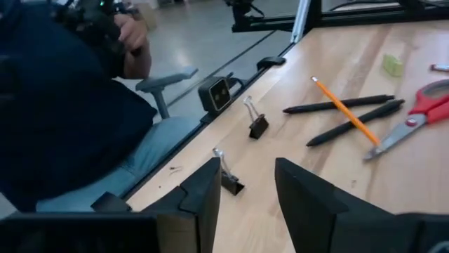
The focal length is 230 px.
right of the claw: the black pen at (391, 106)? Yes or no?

Yes.

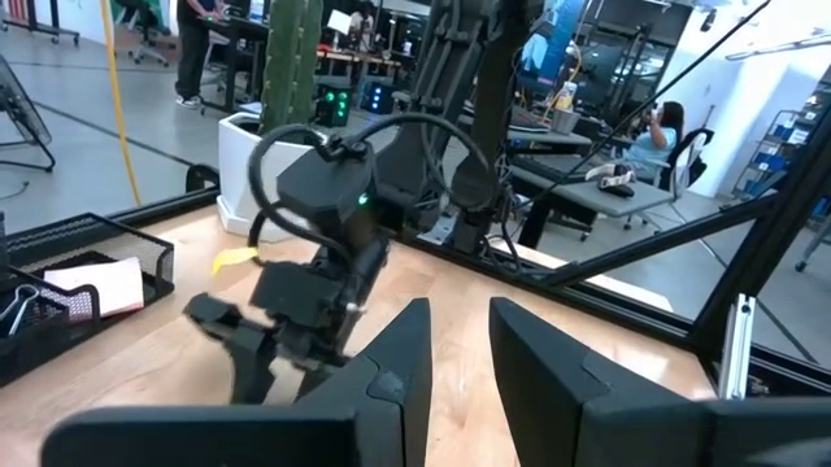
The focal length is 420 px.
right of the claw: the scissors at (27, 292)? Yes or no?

No.

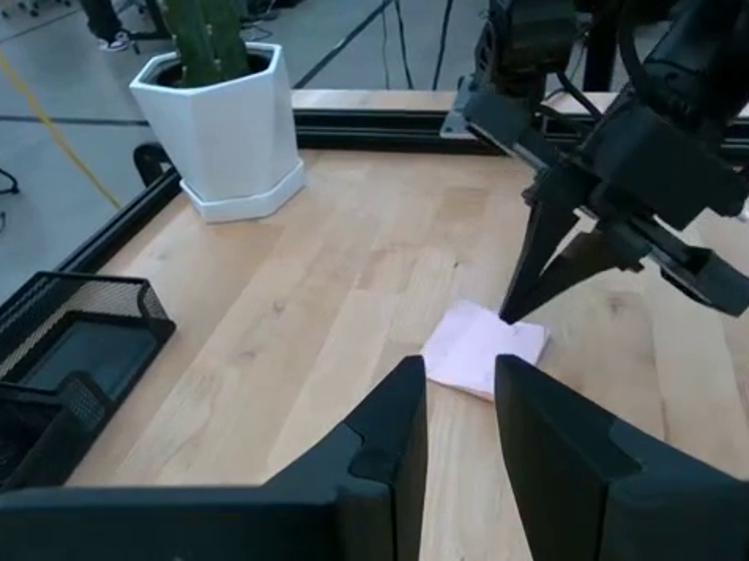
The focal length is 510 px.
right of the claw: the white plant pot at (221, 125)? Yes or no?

No.

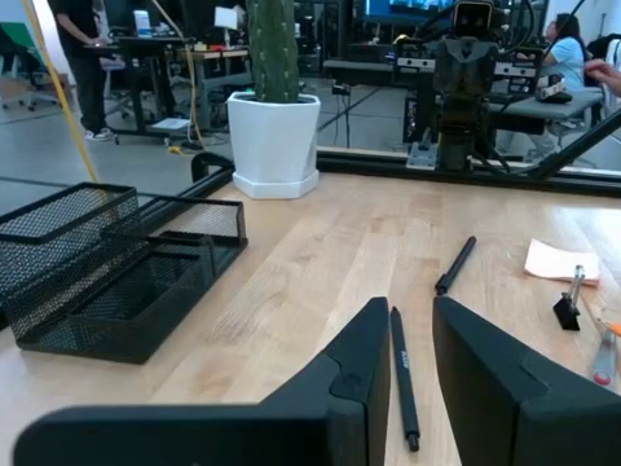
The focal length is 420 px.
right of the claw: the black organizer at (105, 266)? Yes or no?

No.

